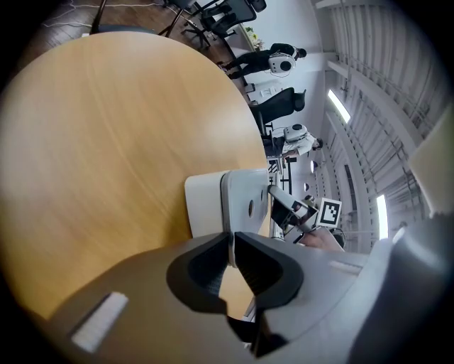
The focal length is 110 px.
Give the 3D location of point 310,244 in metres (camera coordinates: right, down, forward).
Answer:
(0.210, 0.150, 0.204)

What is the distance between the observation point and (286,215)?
25.0 cm

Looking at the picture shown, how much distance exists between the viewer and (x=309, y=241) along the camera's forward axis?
20.5cm

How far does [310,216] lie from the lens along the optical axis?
0.198 metres

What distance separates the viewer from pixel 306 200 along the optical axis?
0.752 ft

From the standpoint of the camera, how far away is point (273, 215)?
10.64 inches

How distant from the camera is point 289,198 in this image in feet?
0.735

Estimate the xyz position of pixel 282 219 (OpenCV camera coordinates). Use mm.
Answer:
(149, 94, 256)

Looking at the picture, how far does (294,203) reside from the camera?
0.717ft

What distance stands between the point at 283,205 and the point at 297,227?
0.065 metres

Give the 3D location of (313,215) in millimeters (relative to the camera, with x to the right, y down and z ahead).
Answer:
(193, 71, 192)

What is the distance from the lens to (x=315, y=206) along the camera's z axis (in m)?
0.203

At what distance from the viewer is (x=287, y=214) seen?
249 mm
